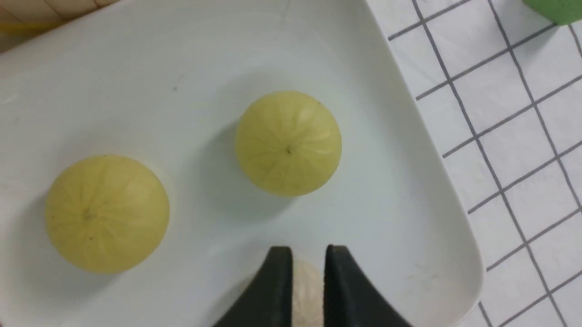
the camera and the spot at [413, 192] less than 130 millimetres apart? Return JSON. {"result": false}
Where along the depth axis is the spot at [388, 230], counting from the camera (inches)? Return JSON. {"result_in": 9.8}
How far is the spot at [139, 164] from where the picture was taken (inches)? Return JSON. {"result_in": 7.8}
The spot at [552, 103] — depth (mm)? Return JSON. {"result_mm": 281}
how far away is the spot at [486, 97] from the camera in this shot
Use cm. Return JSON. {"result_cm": 27.1}
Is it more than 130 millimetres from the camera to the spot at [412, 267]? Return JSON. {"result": true}
